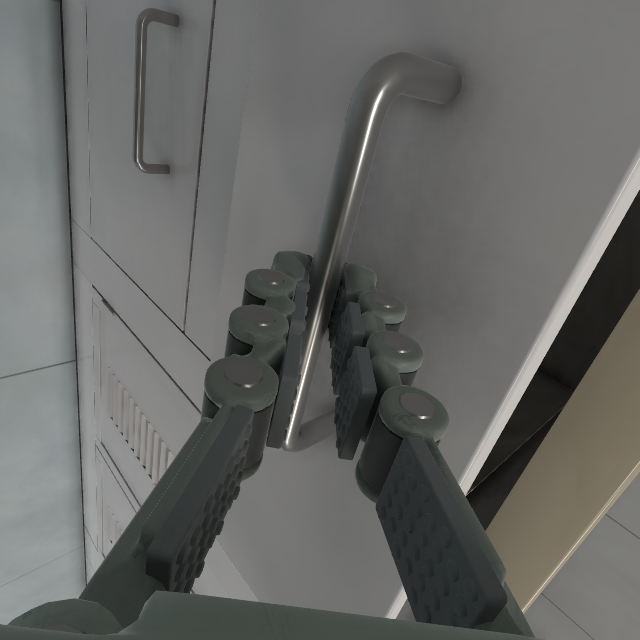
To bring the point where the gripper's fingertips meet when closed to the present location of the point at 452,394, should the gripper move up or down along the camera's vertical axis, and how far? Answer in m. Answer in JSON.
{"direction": "down", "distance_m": 0.030}

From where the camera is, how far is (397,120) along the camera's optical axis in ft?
0.51

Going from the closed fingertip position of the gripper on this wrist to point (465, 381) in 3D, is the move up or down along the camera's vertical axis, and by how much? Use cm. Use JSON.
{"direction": "down", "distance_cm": 2.5}

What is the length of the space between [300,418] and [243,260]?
0.10 metres

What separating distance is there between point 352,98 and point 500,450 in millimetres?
429

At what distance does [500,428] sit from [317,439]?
0.241 feet

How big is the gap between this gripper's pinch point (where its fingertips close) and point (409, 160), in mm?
60

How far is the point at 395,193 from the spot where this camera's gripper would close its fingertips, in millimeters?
52

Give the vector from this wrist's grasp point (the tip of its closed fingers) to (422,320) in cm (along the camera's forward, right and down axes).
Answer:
(1.6, 3.7, 0.4)

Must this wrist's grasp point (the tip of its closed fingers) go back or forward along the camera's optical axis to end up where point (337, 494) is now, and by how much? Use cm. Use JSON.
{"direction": "forward", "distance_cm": 7.1}

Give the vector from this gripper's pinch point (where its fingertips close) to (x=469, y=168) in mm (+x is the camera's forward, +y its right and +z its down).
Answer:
(-8, 47, -44)

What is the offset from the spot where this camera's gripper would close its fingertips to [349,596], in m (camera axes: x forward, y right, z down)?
(0.080, 0.015, 0.143)

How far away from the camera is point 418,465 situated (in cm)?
8.3

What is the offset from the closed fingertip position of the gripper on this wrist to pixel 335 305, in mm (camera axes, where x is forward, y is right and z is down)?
(1, 5, -1)

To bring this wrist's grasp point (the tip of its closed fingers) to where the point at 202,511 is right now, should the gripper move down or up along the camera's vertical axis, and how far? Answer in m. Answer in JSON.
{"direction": "down", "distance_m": 0.032}

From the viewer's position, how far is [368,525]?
20.9 cm

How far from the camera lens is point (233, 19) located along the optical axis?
374 millimetres

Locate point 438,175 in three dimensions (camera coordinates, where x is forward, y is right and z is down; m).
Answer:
(0.150, 0.039, -0.048)

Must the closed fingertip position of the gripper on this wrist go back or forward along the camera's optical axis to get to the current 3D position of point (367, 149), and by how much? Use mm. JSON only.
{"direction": "back", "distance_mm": 25}

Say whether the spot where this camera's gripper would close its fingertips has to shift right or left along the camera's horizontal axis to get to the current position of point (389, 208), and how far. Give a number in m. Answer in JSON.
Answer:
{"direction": "right", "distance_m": 0.025}
